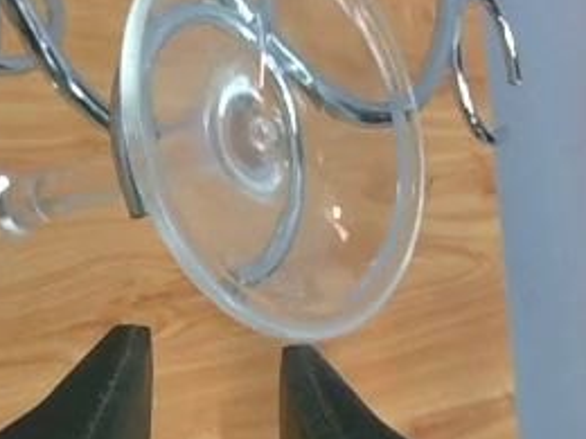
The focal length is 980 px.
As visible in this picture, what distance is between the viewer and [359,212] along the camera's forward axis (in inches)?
6.85

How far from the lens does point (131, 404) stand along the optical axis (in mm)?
120

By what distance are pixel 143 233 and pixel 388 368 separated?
235mm

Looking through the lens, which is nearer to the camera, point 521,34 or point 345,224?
point 345,224

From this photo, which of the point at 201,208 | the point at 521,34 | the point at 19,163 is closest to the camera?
the point at 201,208

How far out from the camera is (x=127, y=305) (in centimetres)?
47.5

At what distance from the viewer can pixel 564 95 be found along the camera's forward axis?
82.9cm

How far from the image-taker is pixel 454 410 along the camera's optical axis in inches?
28.07

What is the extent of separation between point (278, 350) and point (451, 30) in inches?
13.49

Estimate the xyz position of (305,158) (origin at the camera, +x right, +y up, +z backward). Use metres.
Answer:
(0.002, 0.010, -0.167)

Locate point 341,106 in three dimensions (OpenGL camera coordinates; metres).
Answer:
(0.008, 0.020, -0.174)

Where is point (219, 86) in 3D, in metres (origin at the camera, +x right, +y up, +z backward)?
(-0.012, 0.021, -0.151)

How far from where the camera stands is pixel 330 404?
114 mm

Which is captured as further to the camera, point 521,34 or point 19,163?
point 521,34

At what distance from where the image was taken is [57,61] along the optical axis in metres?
0.188

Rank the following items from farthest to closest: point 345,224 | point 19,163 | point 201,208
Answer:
point 19,163
point 345,224
point 201,208

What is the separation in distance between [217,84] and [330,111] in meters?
0.029

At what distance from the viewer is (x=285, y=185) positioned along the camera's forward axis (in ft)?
0.530

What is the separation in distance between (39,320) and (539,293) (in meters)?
0.528

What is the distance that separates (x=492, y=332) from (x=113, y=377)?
67.2cm

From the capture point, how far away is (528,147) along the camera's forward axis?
0.849m

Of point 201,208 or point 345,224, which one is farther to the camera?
point 345,224

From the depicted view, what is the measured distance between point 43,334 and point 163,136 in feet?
1.041
